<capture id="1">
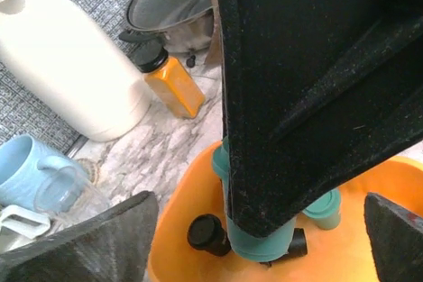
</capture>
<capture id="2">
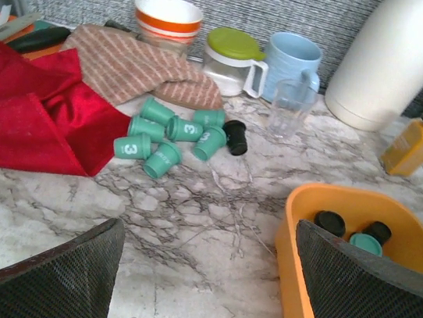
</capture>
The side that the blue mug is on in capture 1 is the left.
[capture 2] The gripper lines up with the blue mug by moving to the right.
